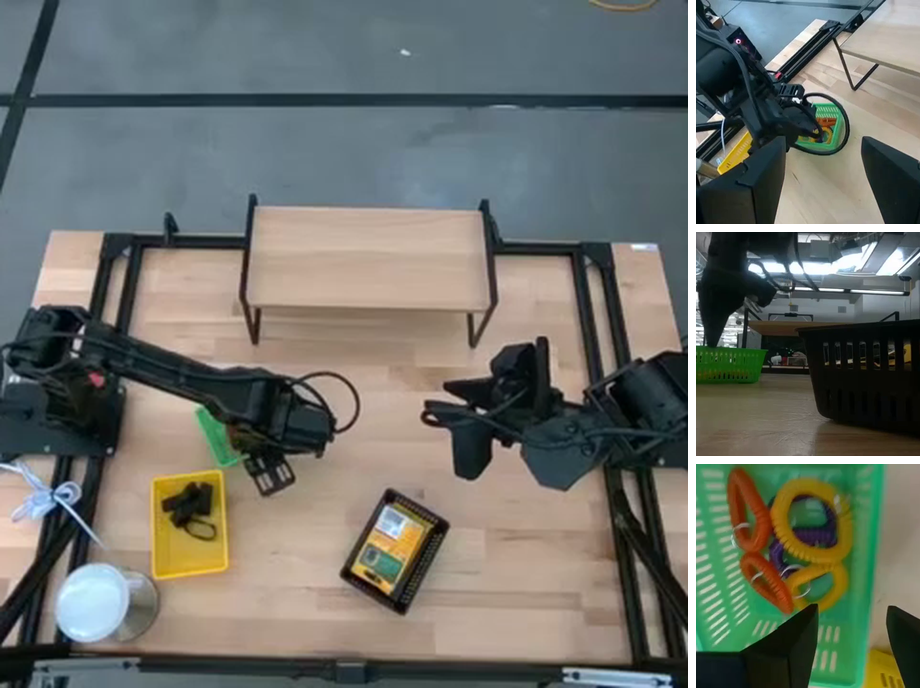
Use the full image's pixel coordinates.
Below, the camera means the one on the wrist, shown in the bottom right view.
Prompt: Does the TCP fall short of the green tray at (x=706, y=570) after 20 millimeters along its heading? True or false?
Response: true

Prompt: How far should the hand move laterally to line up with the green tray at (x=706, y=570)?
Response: left: 10.0 centimeters

